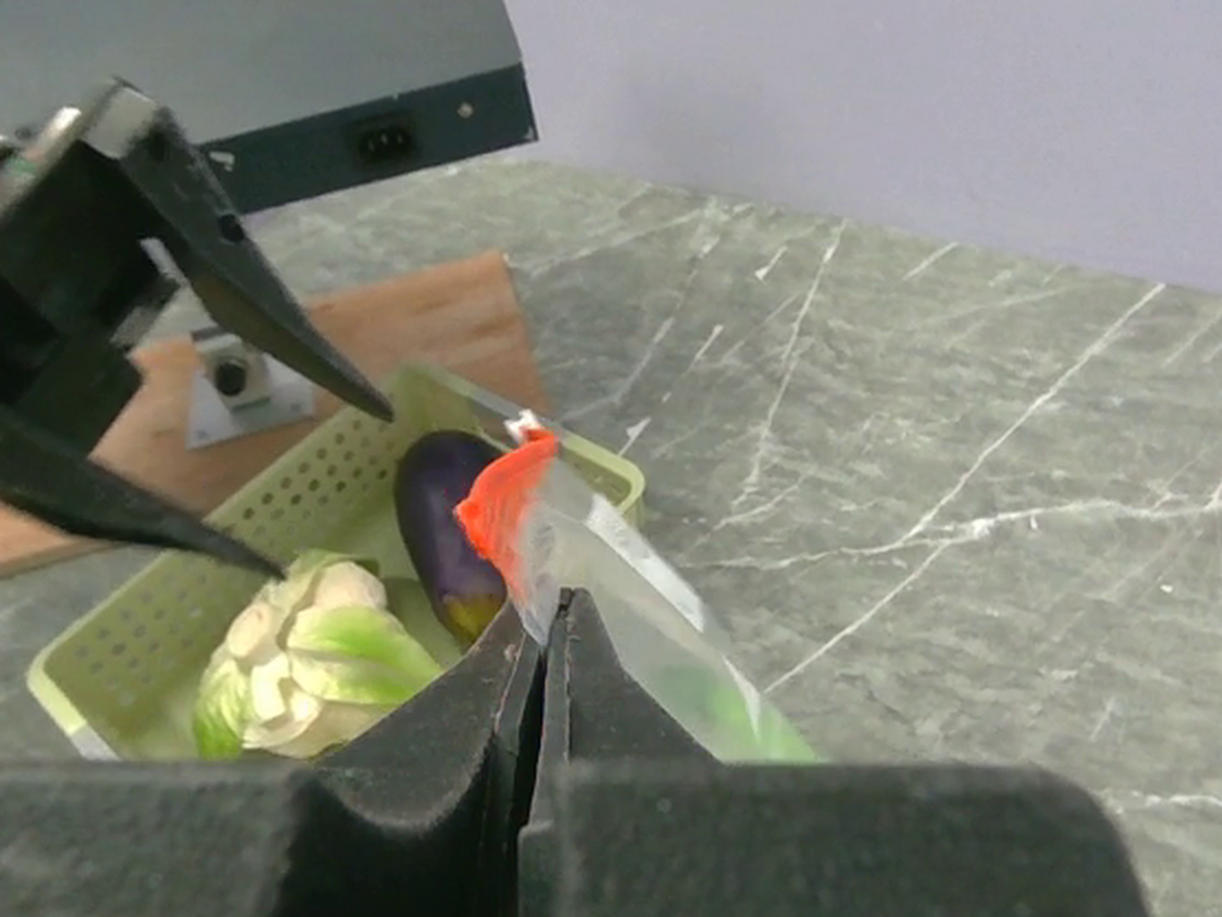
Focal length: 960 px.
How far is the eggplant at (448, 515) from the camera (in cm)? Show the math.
True span ≈ 12.7 cm
Edges: (445, 431), (454, 635)
Span in pixels = √((454 - 445)² + (635 - 431)²) = 204 px
Distance from the camera = focal length × true span / span in pixels = 960 × 12.7 / 204 = 59.8 cm
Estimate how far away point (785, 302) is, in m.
0.739
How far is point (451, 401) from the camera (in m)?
0.613
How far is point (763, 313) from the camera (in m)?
0.732
